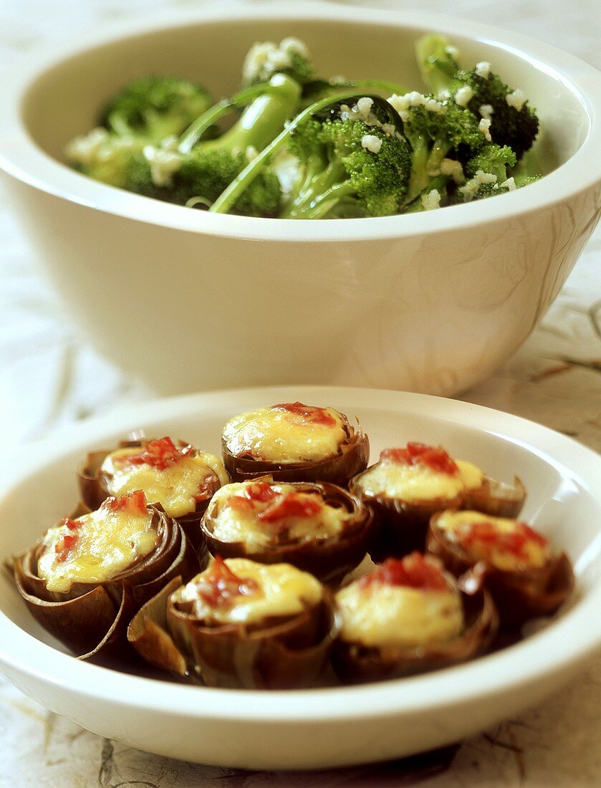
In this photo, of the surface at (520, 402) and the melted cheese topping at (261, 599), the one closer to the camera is the melted cheese topping at (261, 599).
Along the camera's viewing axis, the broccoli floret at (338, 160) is 22.1 inches out.
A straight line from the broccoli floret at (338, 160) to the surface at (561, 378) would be 5.3 inches long.
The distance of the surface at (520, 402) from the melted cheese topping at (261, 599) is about 8.1 inches.
